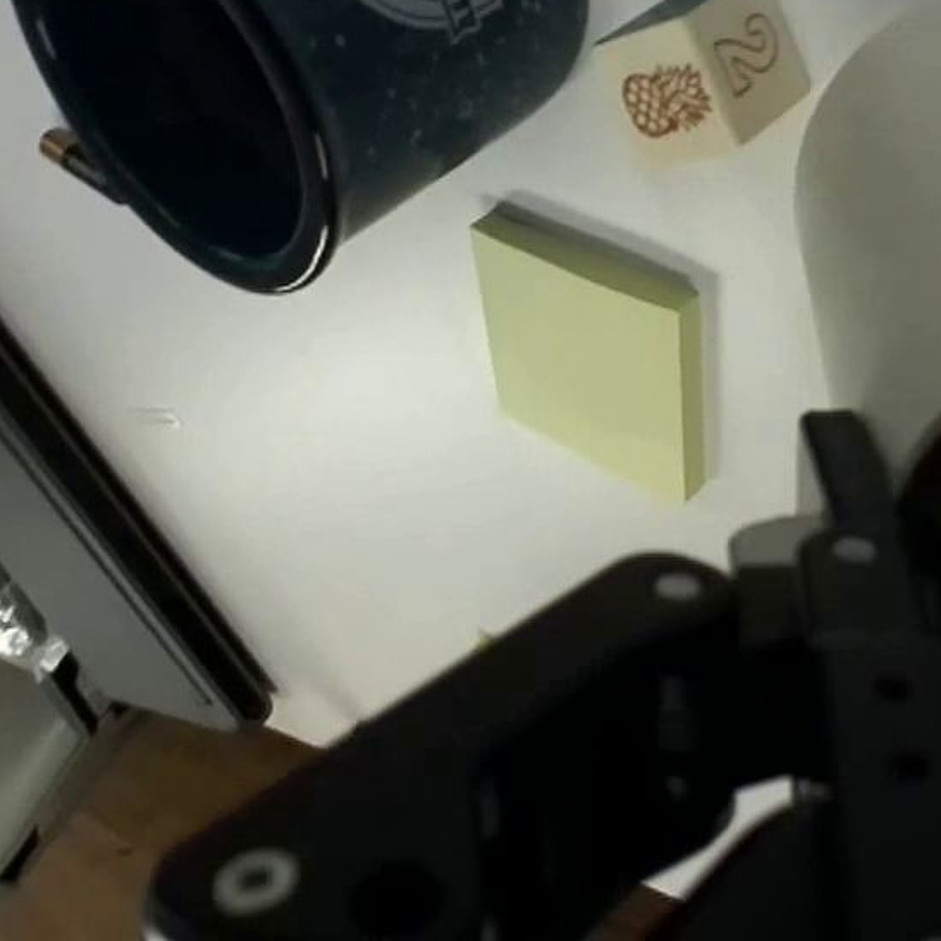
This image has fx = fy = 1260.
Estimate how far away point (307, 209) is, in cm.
26.7
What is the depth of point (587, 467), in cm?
43.8
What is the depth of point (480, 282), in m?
0.395
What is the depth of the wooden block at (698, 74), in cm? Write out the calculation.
True span ≈ 4.1 cm
Edge pixels: (622, 109), (792, 31)
Span in the image = √((792 − 622)² + (109 − 31)²) = 187 px
Distance = focal length × true span ÷ span in the image = 1260 × 4.1 ÷ 187 = 27.6 cm
